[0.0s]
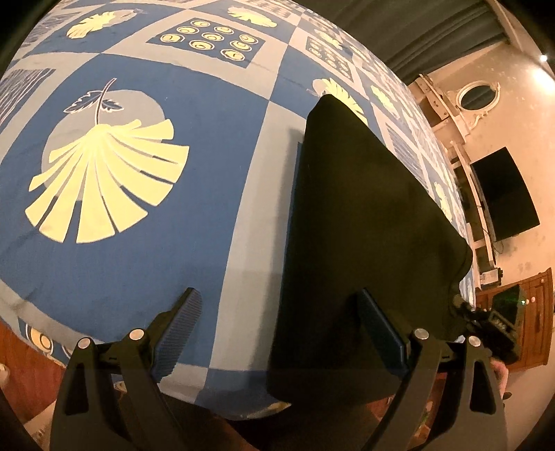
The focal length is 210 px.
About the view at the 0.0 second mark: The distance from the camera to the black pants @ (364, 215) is 14 centimeters.
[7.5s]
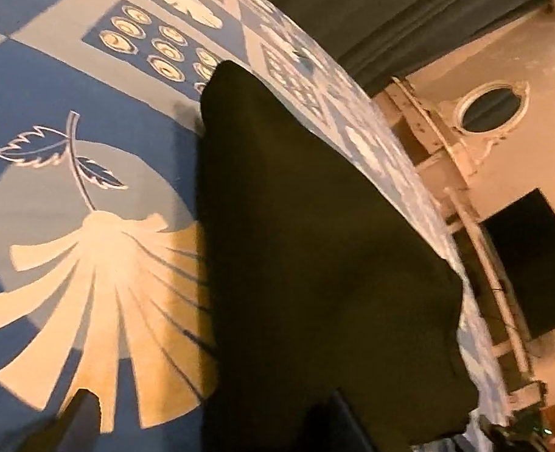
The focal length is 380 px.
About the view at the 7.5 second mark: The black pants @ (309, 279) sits 16 centimeters from the camera.
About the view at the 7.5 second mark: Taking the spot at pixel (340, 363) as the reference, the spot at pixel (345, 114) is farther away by 69 centimeters.
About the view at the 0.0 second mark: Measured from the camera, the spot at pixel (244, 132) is 16 centimeters away.
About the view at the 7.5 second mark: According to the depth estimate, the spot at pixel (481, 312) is 184 centimeters from the camera.
